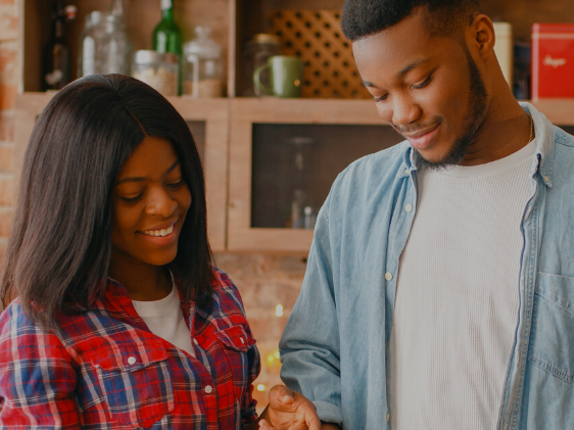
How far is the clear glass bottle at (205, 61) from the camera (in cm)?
262.9
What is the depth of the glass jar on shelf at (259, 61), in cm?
267.8
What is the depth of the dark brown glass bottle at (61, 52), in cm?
273.6
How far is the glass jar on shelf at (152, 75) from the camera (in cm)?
259.2
